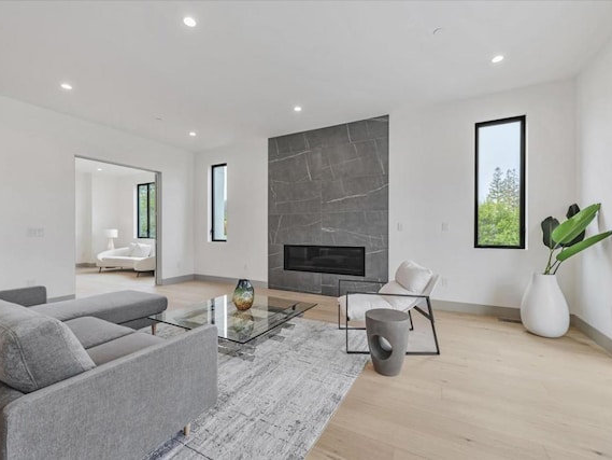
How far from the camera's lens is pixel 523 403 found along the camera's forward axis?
1.90 metres

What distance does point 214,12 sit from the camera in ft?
7.56

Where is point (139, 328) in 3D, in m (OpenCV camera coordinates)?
(-1.57, 0.92, 2.69)

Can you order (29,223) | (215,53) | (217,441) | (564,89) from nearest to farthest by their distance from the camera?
(217,441) → (215,53) → (564,89) → (29,223)

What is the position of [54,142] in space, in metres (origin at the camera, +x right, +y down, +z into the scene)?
(-3.77, -1.31, 4.29)

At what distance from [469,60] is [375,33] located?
1.17 m

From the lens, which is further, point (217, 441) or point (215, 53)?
point (215, 53)

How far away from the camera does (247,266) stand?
5.85 meters

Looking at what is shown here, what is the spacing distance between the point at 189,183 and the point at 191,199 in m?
0.37

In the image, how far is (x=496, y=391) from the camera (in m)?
2.04

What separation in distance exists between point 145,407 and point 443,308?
12.6 feet

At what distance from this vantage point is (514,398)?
1970mm

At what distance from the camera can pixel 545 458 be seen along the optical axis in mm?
1444

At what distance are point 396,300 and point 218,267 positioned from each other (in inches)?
174

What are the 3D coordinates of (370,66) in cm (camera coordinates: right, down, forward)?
(70, -176, 311)

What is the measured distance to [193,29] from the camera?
2.50 meters

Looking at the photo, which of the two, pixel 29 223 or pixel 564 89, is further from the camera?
pixel 29 223

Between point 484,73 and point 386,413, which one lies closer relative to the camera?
point 386,413

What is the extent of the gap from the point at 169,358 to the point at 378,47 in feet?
10.0

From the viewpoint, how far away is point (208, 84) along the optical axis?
3.47 meters

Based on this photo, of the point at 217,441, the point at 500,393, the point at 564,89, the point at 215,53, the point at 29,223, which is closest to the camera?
the point at 217,441

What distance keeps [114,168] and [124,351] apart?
8.28 m

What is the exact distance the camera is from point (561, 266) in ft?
11.3
